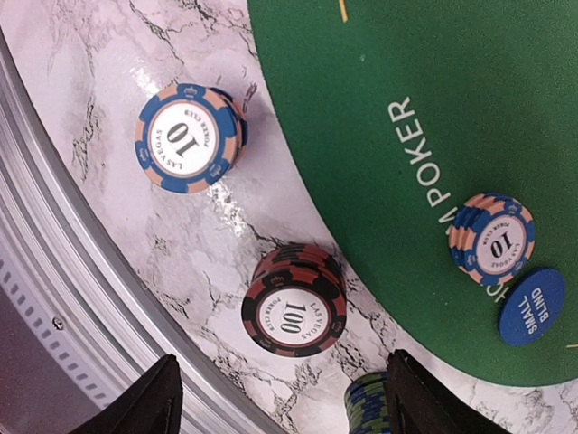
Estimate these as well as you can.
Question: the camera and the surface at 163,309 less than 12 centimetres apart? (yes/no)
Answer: No

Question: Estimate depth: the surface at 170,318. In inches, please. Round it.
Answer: 6 inches

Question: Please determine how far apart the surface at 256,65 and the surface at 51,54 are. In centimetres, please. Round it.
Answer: 12 centimetres

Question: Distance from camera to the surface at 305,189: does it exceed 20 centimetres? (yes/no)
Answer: No

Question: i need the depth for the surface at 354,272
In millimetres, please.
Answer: 136 millimetres

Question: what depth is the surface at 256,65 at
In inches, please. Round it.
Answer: 5 inches

